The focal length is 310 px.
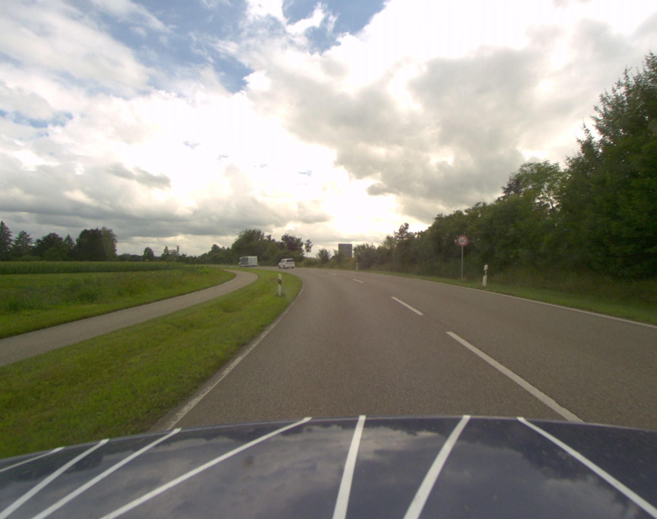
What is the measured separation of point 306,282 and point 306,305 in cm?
1201

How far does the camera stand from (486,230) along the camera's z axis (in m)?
19.7

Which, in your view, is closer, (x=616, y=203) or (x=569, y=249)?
(x=616, y=203)

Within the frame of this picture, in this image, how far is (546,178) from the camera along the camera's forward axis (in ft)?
49.5

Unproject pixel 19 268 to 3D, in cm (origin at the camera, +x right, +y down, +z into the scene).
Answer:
(-5744, 173, 6544)

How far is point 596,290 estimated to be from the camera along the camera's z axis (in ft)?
33.9

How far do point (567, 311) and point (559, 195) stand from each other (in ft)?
23.6

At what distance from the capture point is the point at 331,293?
1531 centimetres

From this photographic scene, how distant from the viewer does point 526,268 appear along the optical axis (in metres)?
16.2

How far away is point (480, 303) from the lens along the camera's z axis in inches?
377

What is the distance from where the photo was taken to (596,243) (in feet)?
33.5

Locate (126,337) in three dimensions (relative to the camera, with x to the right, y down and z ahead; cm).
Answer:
(-486, 190, 814)

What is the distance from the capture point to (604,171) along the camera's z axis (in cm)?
1039

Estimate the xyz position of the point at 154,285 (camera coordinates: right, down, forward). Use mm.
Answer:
(-9591, 1485, 18573)

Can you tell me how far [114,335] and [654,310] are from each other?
14.6 m

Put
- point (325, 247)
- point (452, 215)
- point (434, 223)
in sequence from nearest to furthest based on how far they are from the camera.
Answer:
point (452, 215) < point (434, 223) < point (325, 247)

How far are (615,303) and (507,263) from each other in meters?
8.87

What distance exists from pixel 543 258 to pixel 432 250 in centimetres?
1050

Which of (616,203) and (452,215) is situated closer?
(616,203)

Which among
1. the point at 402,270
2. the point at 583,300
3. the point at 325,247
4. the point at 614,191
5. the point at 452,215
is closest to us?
the point at 614,191

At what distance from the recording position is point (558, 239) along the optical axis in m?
12.7

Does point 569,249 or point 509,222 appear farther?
point 509,222

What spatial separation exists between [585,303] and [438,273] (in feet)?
44.1
